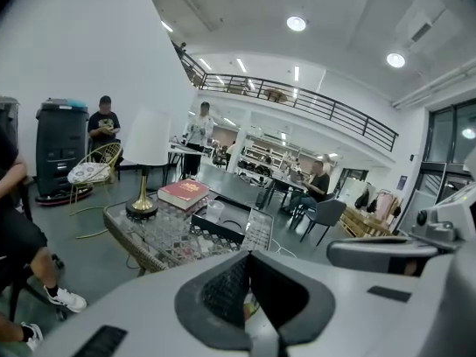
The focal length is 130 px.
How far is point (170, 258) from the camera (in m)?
0.322
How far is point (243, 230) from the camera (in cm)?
52.5
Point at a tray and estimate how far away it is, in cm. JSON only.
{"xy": [230, 226], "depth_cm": 53.6}
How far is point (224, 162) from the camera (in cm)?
482.1
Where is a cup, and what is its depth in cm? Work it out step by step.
Pixel: (214, 207)
Edges: (213, 222), (216, 201)
Size in the image = √((216 - 213)² + (222 - 201)²) = 21 px
Real size ≈ 8.9 cm
Distance = focal length · real size / size in the image = 130 · 8.9 / 21 = 55.1 cm
